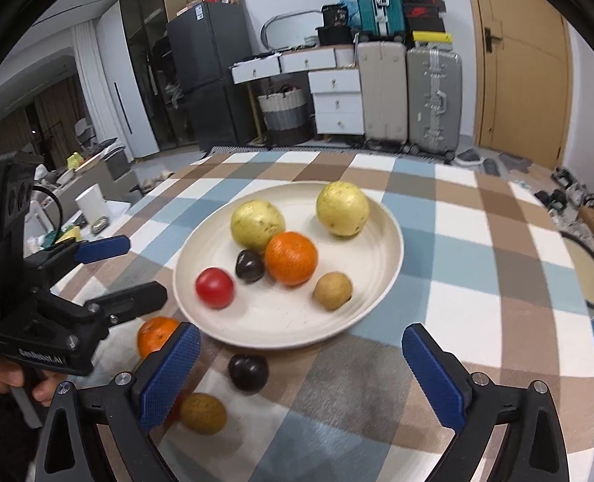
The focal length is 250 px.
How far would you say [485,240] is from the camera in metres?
0.201

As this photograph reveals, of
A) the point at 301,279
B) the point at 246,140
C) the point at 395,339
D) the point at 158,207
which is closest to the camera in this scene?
the point at 395,339

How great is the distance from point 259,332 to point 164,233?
0.757 ft

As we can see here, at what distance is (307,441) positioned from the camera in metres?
0.108

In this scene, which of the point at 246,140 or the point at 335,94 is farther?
the point at 246,140

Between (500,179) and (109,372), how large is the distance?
0.560m

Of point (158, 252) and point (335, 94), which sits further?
point (335, 94)

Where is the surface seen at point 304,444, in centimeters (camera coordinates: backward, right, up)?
(-10.7, 0.4, -11.6)

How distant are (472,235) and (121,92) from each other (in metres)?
3.692

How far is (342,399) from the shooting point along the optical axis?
0.126 metres

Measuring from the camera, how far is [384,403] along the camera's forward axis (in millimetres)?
118

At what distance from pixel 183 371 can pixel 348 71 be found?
177.2cm

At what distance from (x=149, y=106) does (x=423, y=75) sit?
9.154 ft

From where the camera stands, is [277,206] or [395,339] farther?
[277,206]

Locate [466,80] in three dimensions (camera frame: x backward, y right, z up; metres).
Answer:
(-1.288, 1.307, 1.299)

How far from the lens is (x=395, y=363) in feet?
0.447

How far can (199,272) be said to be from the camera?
0.220 meters

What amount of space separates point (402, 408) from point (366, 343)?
0.171 ft

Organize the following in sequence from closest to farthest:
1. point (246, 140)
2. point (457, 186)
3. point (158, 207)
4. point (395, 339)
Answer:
1. point (395, 339)
2. point (457, 186)
3. point (158, 207)
4. point (246, 140)

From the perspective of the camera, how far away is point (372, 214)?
23.0 centimetres

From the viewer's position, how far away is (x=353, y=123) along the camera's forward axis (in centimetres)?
161.1

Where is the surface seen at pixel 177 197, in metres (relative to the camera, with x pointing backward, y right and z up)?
(-0.402, -0.213, 0.080)

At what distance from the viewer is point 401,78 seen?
121.5cm
